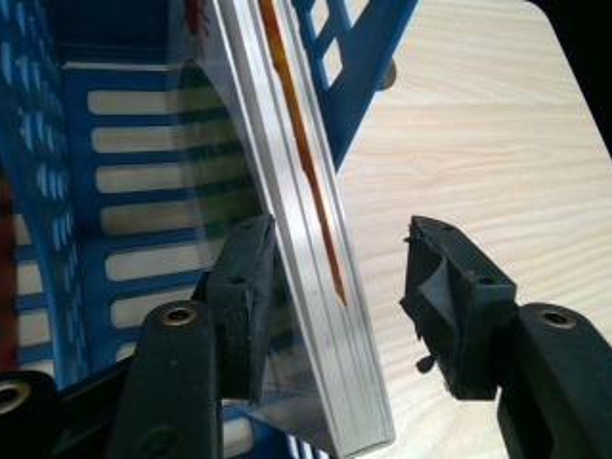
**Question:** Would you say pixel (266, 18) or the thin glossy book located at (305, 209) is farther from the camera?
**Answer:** pixel (266, 18)

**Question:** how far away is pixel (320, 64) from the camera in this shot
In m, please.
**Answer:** approx. 0.129 meters

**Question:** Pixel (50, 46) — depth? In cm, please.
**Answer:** approx. 18.6 centimeters

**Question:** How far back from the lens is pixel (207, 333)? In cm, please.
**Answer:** approx. 6.5 centimeters

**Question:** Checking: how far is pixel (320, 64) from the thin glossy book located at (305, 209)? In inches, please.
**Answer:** approx. 2.3 inches

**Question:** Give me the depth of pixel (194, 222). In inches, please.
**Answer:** approx. 8.9 inches

